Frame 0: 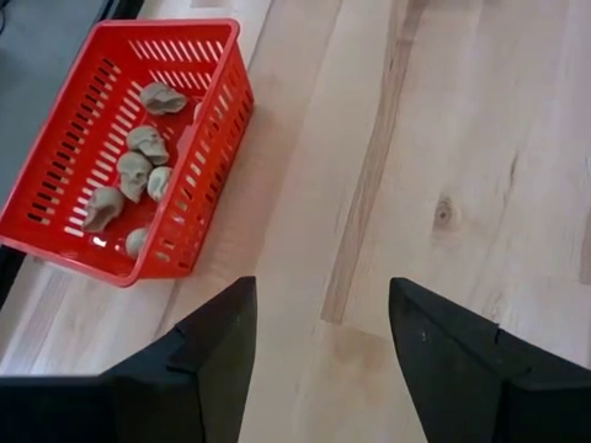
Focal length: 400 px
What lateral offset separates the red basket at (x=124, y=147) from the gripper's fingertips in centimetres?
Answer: left by 12.5 cm
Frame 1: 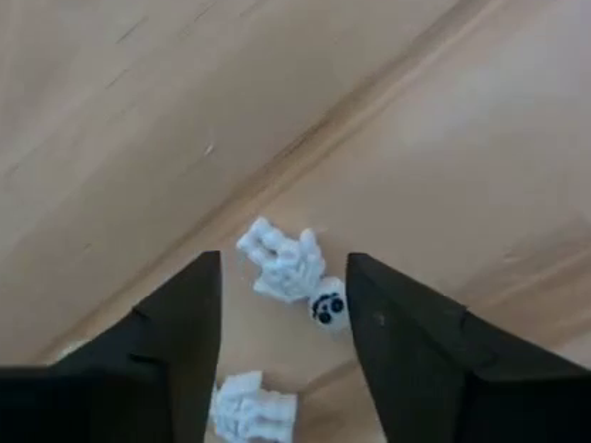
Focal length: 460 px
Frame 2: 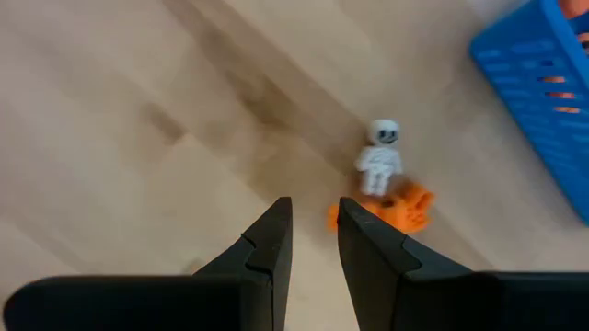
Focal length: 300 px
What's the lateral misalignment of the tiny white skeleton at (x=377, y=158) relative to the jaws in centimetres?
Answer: right by 2.8 cm
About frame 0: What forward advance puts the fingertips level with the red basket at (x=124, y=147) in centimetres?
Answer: ~18.5 cm
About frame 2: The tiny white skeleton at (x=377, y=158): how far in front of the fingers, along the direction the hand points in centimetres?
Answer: ~3.2 cm
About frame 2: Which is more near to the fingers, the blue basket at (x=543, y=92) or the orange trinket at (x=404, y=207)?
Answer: the orange trinket
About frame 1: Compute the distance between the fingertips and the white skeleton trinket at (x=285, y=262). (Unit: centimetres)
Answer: ~1.7 cm
